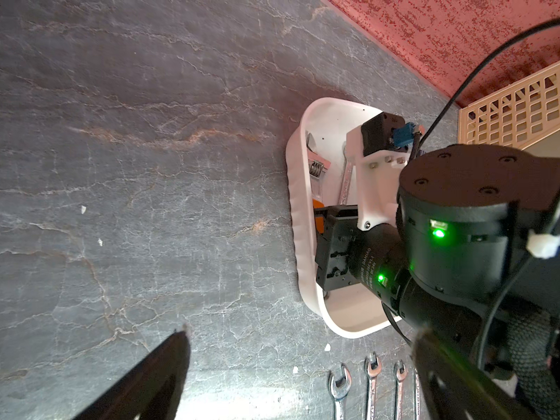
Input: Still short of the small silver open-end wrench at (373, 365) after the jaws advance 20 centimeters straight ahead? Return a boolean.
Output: False
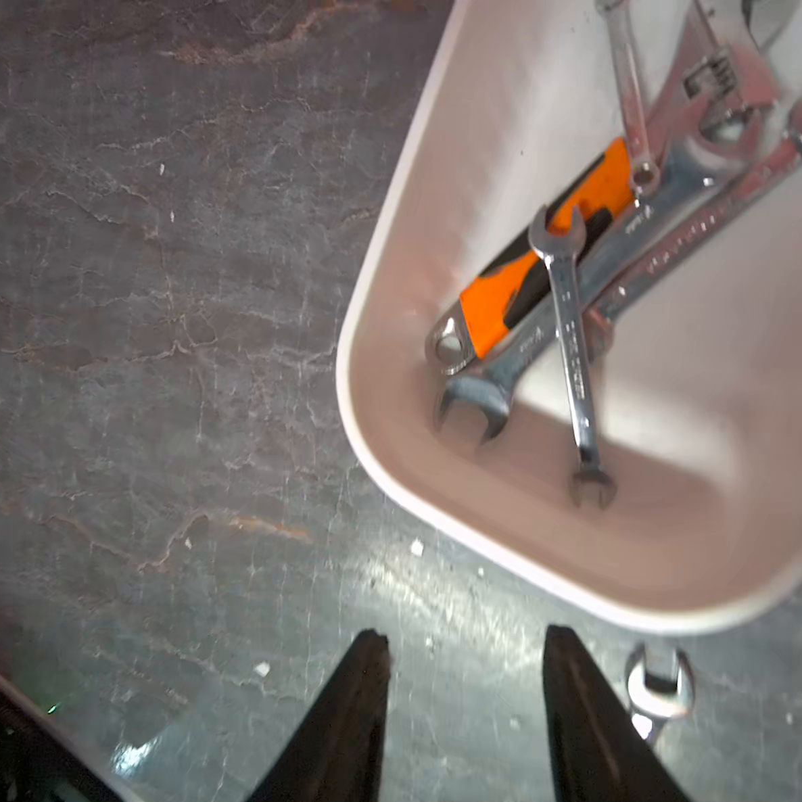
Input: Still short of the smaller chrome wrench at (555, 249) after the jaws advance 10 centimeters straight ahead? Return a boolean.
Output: True
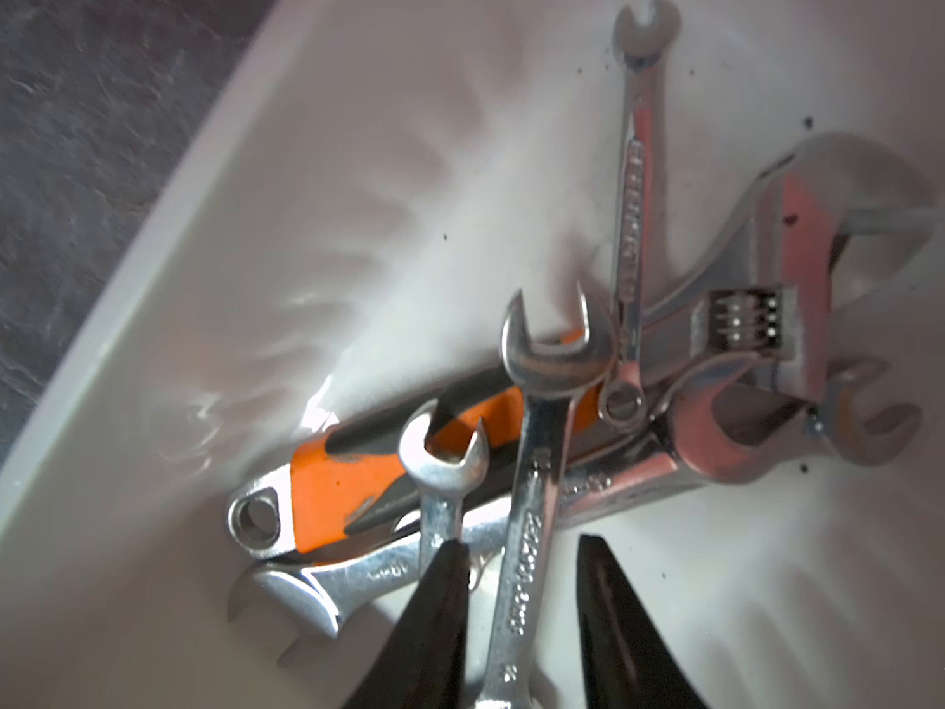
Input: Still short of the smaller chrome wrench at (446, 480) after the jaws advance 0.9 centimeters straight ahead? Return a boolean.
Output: True
